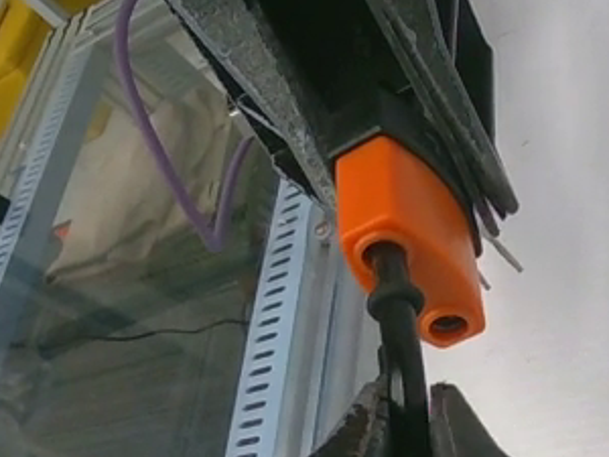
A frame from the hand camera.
Estimate depth: point (447,145).
a) 4.6 in
b) 3.0 in
c) 7.1 in
d) 10.9 in
Answer: c
Estimate depth: point (540,330).
a) 14.3 in
b) 24.7 in
Answer: a
Estimate depth: point (204,21).
a) 7.8 in
b) 4.6 in
Answer: a
Estimate depth: point (368,159).
a) 1.4 in
b) 6.6 in
c) 3.1 in
Answer: b
